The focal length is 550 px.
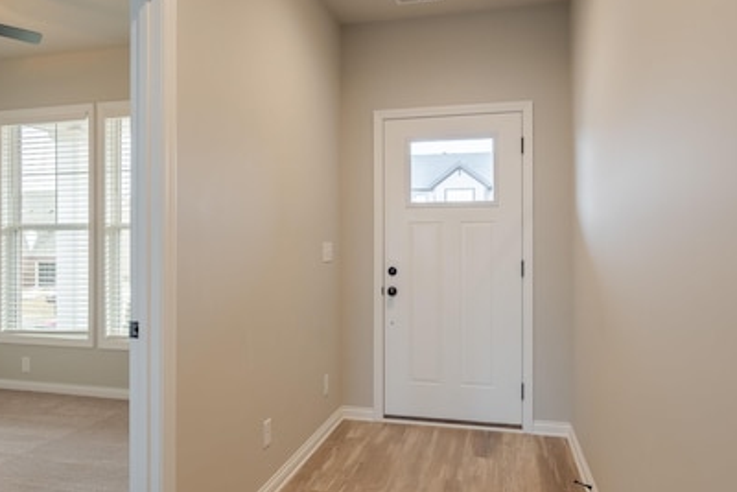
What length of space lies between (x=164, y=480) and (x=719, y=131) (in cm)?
184

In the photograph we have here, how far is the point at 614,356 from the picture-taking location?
7.25ft

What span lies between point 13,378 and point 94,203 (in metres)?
1.75

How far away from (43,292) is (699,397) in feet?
16.3

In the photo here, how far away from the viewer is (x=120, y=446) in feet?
11.3

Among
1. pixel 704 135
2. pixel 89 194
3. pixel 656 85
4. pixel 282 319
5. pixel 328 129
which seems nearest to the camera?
pixel 704 135

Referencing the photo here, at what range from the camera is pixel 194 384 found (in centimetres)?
201

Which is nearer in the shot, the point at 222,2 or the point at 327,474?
the point at 222,2

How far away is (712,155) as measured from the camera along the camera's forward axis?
4.02ft

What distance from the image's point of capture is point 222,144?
226cm

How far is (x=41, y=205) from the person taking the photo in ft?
15.5

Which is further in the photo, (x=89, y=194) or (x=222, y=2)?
(x=89, y=194)

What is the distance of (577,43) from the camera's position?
3278 millimetres

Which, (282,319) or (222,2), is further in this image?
(282,319)

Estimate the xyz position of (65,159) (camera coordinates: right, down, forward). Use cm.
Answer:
(-260, -74, 470)

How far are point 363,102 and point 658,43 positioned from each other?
2.53 m

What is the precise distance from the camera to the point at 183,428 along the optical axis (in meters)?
1.92

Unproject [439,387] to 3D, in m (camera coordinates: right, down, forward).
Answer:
(0.49, 0.99, 3.81)

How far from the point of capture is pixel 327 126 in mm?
3676

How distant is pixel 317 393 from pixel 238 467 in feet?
3.66

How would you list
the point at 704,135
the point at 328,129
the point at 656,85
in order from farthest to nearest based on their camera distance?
the point at 328,129 > the point at 656,85 > the point at 704,135

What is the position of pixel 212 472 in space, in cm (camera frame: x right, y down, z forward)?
(-61, 89, 212)

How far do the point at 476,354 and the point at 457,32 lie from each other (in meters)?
2.21
